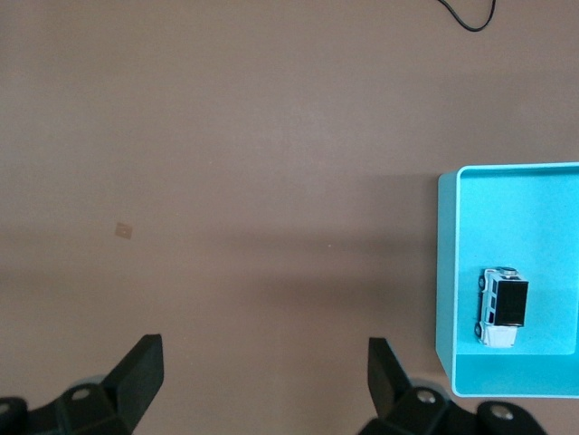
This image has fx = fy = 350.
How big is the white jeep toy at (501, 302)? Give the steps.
Actual size ≈ 13.0 cm
Edge pixels: (498, 347), (504, 266)
Apparent size = √((504 - 498)² + (347 - 266)²) = 81 px
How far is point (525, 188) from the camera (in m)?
0.54
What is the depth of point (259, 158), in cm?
56.9
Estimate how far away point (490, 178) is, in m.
0.54
